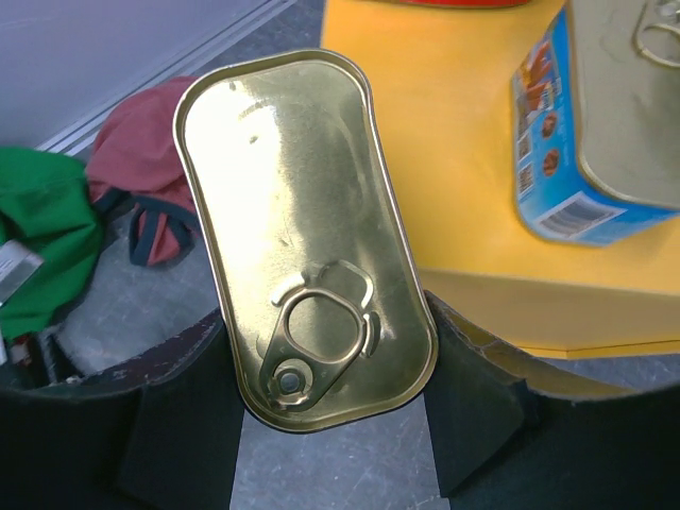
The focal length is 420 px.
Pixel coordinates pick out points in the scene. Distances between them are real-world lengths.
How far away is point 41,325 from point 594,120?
53.4 centimetres

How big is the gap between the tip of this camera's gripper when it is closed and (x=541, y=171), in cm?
9.7

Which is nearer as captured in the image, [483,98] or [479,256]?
[479,256]

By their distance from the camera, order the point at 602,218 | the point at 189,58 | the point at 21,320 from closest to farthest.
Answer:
the point at 602,218 < the point at 21,320 < the point at 189,58

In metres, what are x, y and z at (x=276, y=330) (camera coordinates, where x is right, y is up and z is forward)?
(-0.016, -0.019, 0.106)

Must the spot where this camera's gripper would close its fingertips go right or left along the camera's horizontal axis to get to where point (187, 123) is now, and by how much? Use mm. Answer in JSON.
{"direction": "left", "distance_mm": 41}

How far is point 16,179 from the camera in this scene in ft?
1.531

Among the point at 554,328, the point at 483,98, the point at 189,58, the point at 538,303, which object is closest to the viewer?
the point at 483,98

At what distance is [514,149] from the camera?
0.190 metres

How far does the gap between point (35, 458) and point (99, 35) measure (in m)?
0.657

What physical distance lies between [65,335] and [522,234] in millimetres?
506

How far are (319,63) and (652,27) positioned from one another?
0.136 meters

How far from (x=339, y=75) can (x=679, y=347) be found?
41.2 cm

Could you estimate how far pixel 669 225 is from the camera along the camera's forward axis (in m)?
0.191

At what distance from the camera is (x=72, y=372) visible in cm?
24.1

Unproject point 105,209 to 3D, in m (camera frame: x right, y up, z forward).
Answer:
(-0.282, 0.056, 0.497)

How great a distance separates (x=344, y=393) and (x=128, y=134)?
0.479m

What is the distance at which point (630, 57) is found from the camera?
154mm

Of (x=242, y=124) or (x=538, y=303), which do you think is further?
(x=538, y=303)

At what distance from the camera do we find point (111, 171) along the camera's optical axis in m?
0.476

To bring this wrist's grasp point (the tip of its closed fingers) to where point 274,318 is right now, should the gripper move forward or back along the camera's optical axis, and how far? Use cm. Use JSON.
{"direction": "back", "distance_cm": 4.1}

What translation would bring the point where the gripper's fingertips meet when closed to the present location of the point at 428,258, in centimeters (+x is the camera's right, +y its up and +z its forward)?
(3.9, 1.6, 2.5)

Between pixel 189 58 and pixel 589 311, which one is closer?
pixel 589 311

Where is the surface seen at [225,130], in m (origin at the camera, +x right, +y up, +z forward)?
(-0.032, 0.035, 0.116)

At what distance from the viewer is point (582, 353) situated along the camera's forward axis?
1.598 feet

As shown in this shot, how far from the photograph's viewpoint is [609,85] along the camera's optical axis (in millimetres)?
150

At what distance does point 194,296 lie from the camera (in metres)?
0.503
